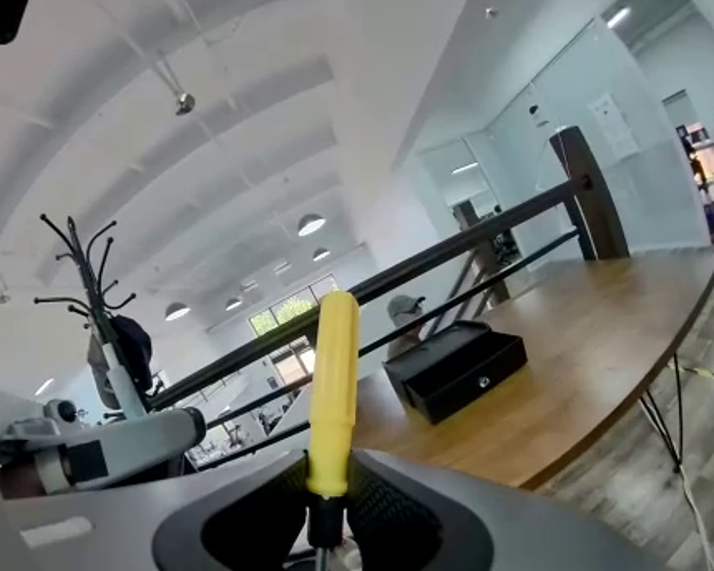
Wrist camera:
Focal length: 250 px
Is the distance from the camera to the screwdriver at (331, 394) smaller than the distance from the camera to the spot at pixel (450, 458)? Yes
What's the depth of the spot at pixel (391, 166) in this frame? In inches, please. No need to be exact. 132 in
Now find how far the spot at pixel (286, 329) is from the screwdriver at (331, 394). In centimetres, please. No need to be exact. 86 cm
